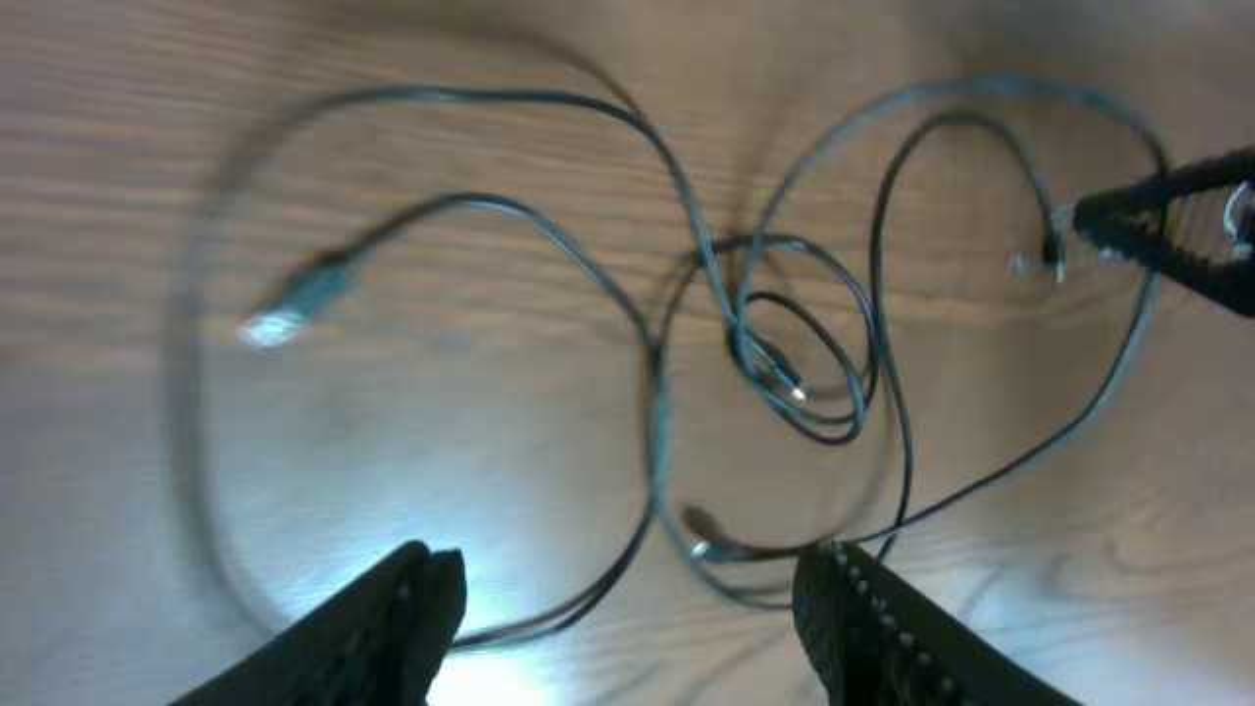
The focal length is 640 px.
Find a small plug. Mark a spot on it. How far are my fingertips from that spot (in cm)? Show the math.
Where the fingertips would meet: at (625, 579), depth ~ 9.5 cm
Small plug: at (310, 291), depth ~ 26.5 cm
Ahead = object depth - fingertip depth = 26.5 - 9.5 = 17.0 cm
Right of the fingertips ~ -13.3 cm
Down from the fingertips ~ -6.0 cm
Distance = sqrt(ahead**2 + right**2 + down**2) = sqrt(17.0**2 + (-13.3)**2 + (-6.0)**2) = 22.4 cm
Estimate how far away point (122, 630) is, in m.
0.252
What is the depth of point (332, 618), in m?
0.069
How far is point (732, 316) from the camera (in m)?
0.351
